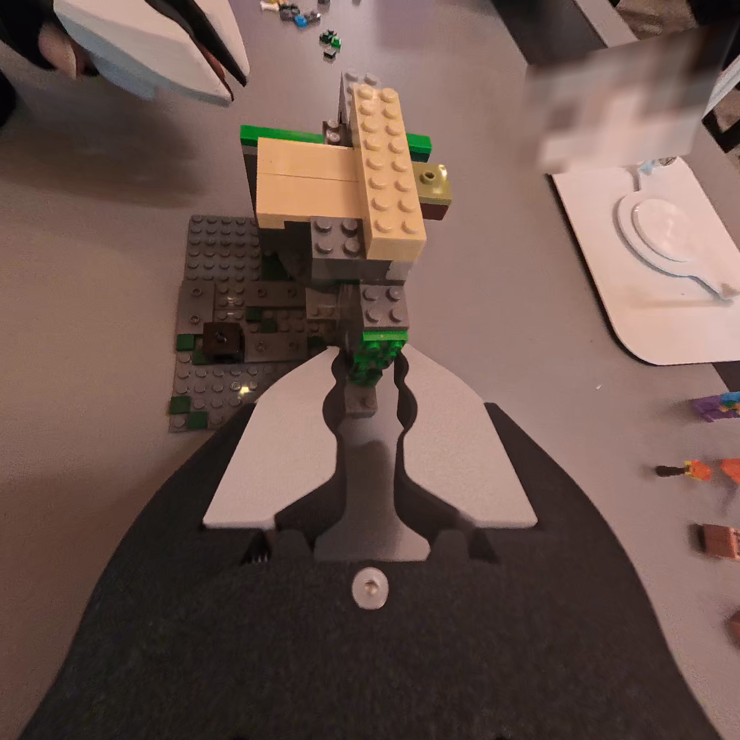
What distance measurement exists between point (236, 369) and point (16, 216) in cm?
14.9

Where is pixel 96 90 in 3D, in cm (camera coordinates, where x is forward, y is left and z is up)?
(20.6, 18.2, 18.6)

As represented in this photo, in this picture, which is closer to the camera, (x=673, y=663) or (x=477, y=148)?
(x=673, y=663)

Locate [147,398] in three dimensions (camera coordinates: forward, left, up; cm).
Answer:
(15.0, 10.8, -1.4)

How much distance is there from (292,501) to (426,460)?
0.032 metres

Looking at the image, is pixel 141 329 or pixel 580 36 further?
pixel 580 36

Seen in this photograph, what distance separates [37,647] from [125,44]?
8.88 inches

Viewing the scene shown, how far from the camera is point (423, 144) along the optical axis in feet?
0.414

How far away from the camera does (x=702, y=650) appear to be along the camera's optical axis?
159 millimetres

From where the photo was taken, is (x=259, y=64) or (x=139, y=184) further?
(x=259, y=64)

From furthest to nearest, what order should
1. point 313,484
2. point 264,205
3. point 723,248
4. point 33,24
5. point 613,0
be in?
point 613,0 → point 723,248 → point 33,24 → point 264,205 → point 313,484

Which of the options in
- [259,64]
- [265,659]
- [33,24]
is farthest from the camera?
[259,64]

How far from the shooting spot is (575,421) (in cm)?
19.1

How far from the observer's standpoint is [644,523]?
176mm

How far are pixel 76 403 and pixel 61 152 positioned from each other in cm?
16.0

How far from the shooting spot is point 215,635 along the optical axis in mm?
44

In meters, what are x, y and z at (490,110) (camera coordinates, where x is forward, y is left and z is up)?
(0.283, -0.109, 0.236)

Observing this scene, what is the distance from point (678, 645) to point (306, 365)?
23.2cm

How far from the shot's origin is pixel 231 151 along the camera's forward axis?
0.211 metres

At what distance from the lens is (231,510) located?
6.5cm

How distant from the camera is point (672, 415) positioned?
20.6 cm

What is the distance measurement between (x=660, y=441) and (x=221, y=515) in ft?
0.831

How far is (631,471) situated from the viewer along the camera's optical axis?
0.186 metres
